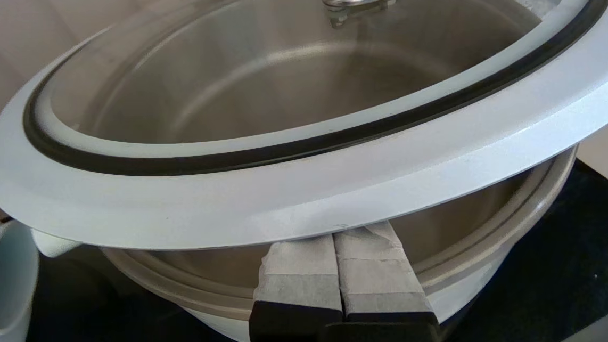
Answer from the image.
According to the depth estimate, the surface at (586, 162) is 28.8 cm from the camera.
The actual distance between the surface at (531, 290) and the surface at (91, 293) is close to 32.9 cm.
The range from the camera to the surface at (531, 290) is 23.7 cm.
